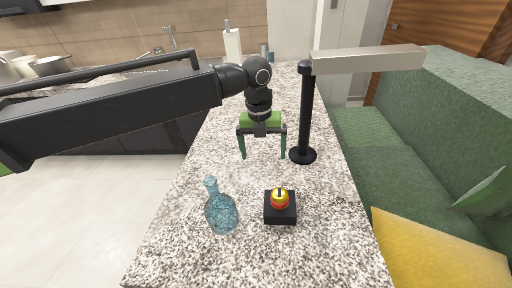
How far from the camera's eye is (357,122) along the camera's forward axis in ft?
5.231

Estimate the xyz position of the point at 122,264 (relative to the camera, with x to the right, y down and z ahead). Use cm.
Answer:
(-99.9, 90.2, 145.5)

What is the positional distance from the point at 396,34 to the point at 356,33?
962 millimetres

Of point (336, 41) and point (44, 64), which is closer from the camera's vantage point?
point (336, 41)

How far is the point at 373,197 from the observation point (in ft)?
3.381

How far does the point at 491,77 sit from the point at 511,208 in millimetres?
693

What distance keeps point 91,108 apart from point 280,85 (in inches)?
49.18

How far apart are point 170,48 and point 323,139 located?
2.077 metres

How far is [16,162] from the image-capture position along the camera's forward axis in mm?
307

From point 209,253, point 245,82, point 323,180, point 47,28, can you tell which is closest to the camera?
point 245,82

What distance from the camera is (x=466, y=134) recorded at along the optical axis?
35.71 inches

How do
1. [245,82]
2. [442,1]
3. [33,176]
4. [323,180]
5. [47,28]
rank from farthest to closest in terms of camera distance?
1. [33,176]
2. [47,28]
3. [442,1]
4. [323,180]
5. [245,82]

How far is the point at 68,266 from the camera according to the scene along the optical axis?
4.850ft

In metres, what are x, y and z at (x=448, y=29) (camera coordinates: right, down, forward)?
(1.380, -0.821, 1.394)

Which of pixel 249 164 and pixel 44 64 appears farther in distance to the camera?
pixel 44 64

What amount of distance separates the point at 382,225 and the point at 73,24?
10.644 ft

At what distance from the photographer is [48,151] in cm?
32.6

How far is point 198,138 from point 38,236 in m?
1.936

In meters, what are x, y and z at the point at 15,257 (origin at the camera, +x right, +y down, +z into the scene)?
(-1.942, 0.917, 1.570)

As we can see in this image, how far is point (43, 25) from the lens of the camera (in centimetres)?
212.8

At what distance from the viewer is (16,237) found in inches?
67.26

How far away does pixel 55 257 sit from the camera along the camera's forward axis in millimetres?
1541

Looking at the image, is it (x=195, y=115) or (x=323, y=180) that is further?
(x=195, y=115)
